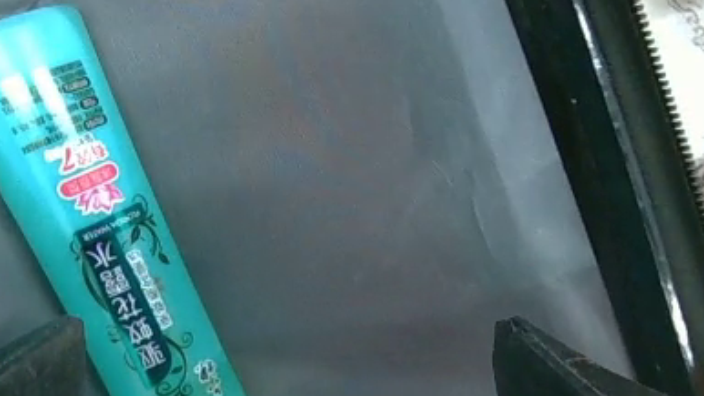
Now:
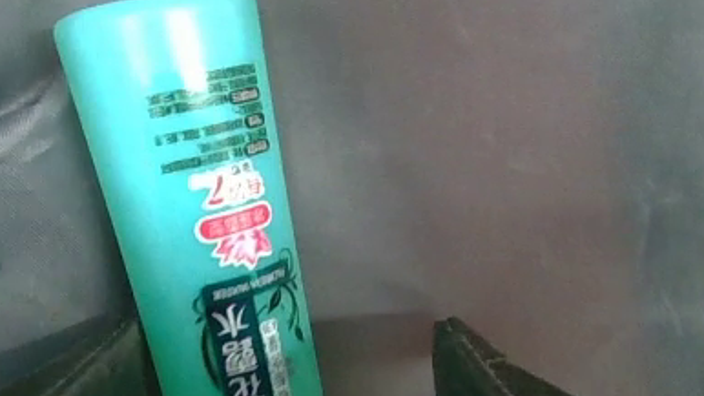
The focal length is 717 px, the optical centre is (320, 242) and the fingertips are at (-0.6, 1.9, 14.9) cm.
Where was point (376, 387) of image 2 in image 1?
[247, 291]
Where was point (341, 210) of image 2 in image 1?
[188, 155]
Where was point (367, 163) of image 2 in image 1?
[200, 113]
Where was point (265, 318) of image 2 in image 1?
[129, 249]
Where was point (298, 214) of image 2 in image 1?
[149, 166]
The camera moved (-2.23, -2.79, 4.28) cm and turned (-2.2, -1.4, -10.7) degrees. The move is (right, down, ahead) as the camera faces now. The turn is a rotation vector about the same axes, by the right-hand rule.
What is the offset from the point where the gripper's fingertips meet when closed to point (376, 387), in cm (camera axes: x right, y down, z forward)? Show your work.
Same point in image 1: (247, 291)
Lens distortion: small
With the camera's turn undone = (247, 291) rotated by (2.2, 1.4, 10.7) degrees = (259, 251)
Disparity in y = 251 - 387 = -136 px
Pixels from centre = 251 - 242 = 9 px
Depth = (focal length · move down - pixels from centre · move ahead) / disparity = (717 · (-2.79) - 9 · 4.28) / (-136) = (-2000.43 - 38.52) / (-136) = -2038.95 / (-136) = 15.0 cm
Right of the camera = (x - centre x) · depth / focal length = (376 - 320) · 15.0 / 717 = 1.2 cm
Down from the camera = (y - centre y) · depth / focal length = (387 - 242) · 15.0 / 717 = 3.0 cm
From the fingertips = (right, down, depth) - fingertips = (1.2, 3.0, 15.0) - (-0.6, 1.9, 14.9) = (1.8, 1.1, 0.1) cm
Between the fingers? yes
